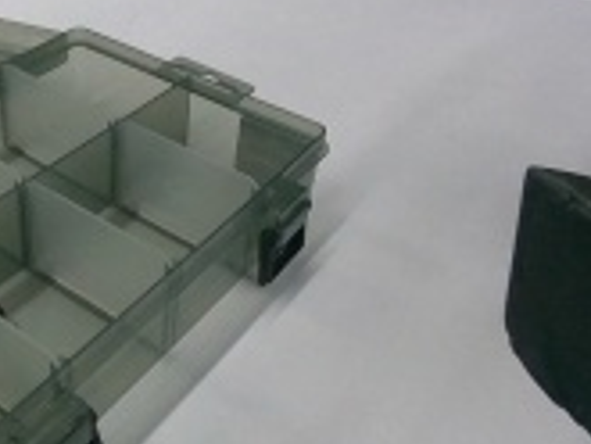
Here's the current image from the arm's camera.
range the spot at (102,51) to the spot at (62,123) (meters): 0.05
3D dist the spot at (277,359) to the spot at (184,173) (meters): 0.07
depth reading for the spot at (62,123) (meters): 0.30
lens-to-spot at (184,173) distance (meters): 0.28
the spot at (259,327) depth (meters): 0.27
